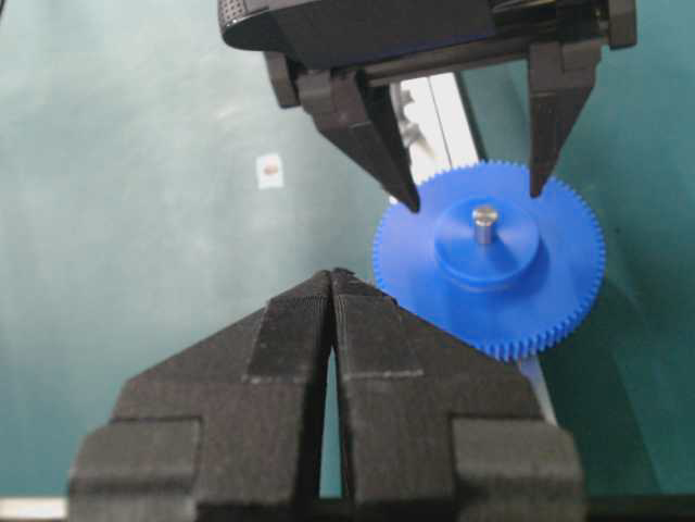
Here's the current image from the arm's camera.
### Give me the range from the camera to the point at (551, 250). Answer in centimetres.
36.8 cm

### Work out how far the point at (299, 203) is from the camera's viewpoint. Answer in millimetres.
483 mm

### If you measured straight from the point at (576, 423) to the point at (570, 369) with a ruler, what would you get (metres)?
0.031 m

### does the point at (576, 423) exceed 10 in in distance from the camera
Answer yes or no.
Yes

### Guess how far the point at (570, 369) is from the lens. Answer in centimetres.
38.6 cm

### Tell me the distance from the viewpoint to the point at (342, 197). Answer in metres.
0.479 m

